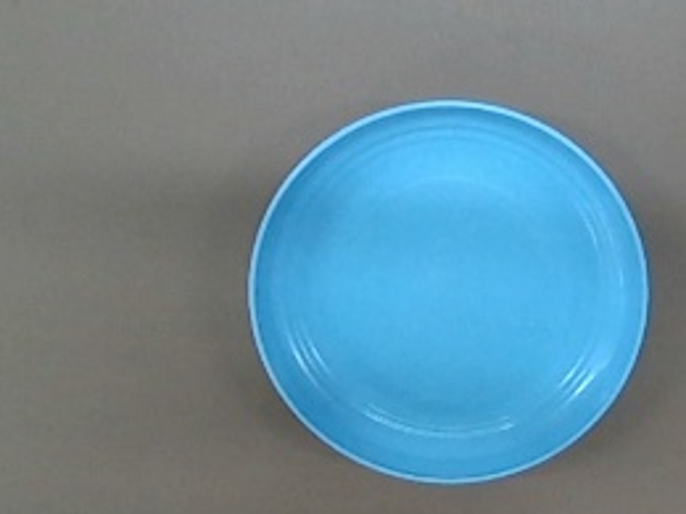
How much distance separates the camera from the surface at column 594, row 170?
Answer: 19.0 in
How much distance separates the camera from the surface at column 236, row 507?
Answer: 22.5 in
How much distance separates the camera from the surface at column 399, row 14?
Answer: 19.7 in
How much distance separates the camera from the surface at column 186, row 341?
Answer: 21.7 in
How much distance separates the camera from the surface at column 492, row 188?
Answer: 20.0 in
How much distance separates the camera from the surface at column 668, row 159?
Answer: 19.7 in
